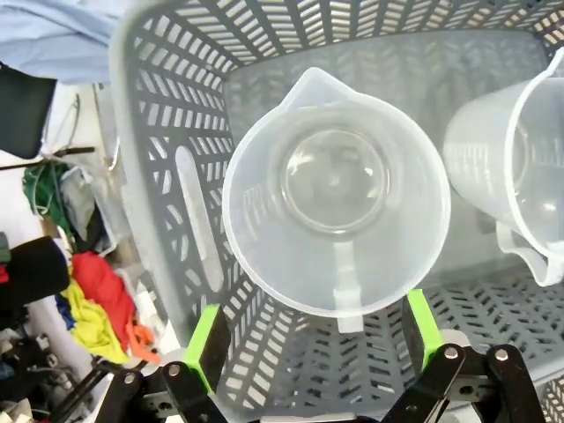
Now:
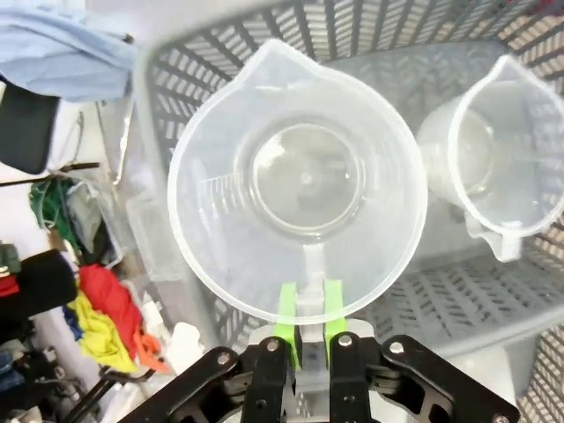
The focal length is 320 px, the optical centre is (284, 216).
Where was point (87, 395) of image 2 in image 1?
[80, 384]
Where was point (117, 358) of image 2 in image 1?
[109, 348]
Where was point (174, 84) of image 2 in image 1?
[161, 58]
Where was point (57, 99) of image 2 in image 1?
[53, 81]
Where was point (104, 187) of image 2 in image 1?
[99, 172]
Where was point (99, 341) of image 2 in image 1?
[91, 331]
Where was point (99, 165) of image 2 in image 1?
[94, 149]
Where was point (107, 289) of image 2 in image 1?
[101, 278]
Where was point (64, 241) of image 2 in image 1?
[57, 227]
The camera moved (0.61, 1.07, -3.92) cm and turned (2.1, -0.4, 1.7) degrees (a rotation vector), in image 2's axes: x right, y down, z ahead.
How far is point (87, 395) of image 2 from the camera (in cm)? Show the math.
In image 1: (80, 384)
Lens distortion: too large to triangulate
Depth ≈ 121.3 cm
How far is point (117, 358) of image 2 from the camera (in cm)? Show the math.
In image 1: (109, 348)
Lens distortion: too large to triangulate
Depth ≈ 116.3 cm
